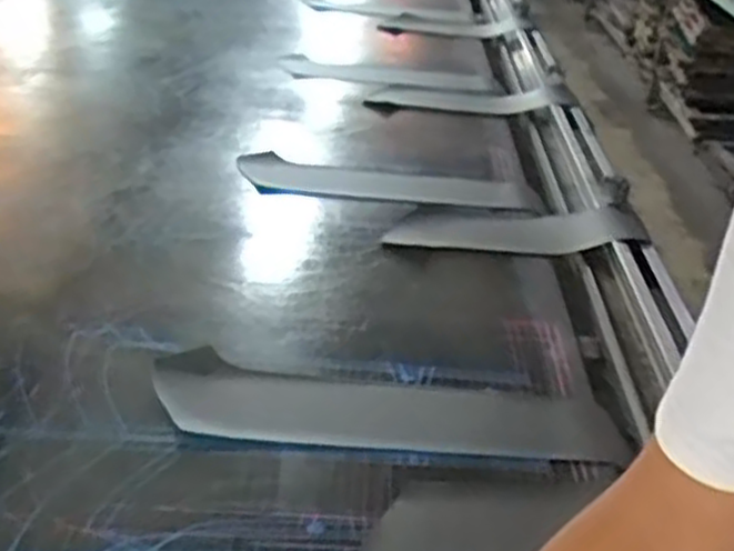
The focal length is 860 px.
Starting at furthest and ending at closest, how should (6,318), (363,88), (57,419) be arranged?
(363,88)
(6,318)
(57,419)

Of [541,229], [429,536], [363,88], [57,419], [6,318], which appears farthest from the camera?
[363,88]

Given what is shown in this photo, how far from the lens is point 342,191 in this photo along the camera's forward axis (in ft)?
3.901

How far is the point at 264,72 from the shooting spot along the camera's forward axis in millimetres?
1712

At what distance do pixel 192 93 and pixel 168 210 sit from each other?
50.9 cm

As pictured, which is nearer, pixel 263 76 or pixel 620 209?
pixel 620 209

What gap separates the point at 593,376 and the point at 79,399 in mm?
513

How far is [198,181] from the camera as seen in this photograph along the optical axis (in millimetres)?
1230

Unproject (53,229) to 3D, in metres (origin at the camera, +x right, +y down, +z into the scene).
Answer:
(-0.369, -0.054, 1.034)

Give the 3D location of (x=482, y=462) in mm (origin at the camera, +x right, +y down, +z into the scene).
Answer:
(99, 160, 734)

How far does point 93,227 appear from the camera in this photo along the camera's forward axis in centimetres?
105.4

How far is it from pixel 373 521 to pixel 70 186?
0.691m

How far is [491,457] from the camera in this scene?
0.743 metres

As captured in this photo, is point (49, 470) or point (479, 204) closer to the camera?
point (49, 470)

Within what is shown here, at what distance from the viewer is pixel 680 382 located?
0.358 metres

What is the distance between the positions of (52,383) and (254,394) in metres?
0.178

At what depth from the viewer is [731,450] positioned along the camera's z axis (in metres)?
0.329

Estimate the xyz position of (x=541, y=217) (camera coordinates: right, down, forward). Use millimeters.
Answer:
(238, -79, 1166)

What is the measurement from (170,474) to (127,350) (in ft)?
0.571

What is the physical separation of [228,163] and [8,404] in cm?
62.0

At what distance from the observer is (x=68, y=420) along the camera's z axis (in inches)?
29.26

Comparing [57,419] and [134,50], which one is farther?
[134,50]

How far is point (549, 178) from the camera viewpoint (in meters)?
1.361
